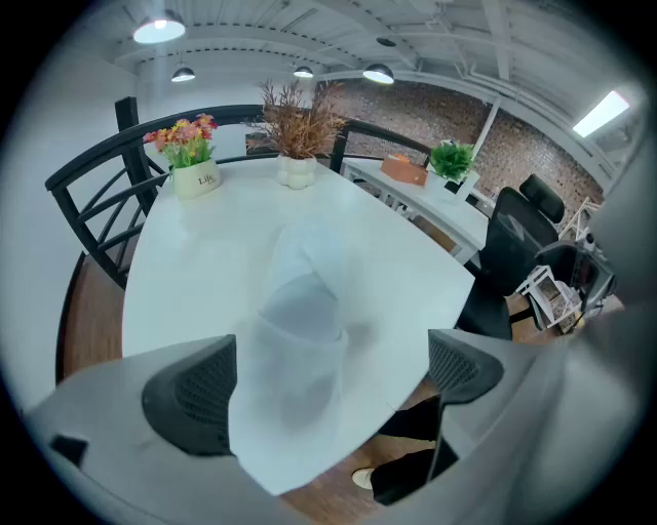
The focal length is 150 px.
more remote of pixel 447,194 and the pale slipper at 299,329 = Pixel 447,194
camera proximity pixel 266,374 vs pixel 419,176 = Pixel 266,374
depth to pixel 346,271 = 24.0 cm
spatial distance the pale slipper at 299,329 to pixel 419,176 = 88.3 cm
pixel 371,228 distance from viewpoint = 33.6 cm
